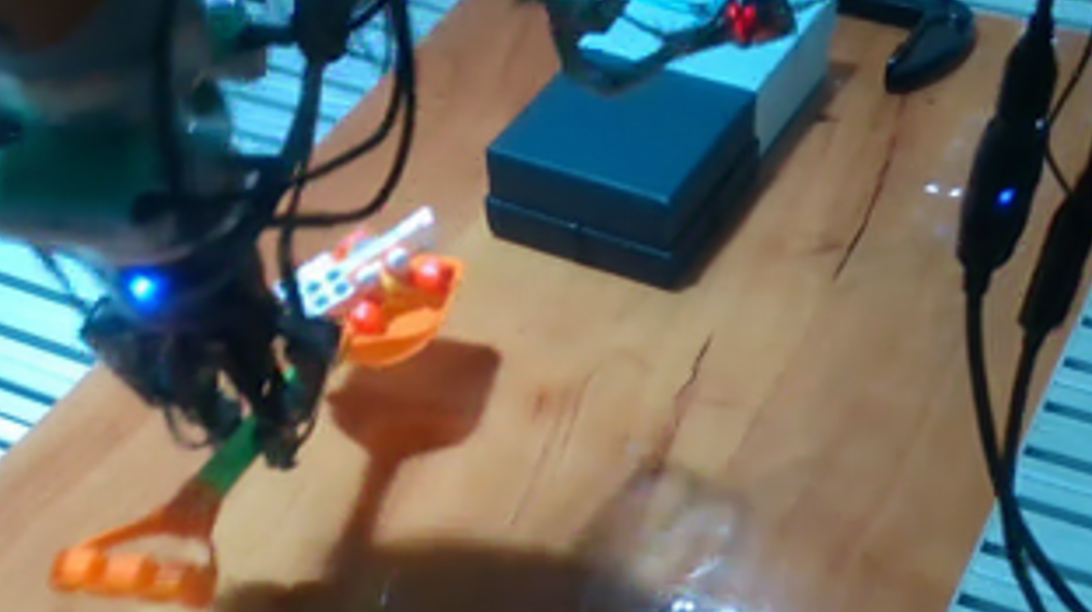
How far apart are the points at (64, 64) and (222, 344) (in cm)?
18.6
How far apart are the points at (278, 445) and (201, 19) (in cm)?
25.6
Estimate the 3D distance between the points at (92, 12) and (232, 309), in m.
0.18
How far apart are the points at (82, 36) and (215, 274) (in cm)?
14.6
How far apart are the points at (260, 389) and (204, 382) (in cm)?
4.8
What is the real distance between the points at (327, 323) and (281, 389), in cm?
5.9
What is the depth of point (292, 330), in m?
0.79
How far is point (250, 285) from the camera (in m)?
0.76
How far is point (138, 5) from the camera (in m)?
0.62
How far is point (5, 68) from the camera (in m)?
0.63
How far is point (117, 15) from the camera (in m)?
0.62
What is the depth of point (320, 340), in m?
0.79
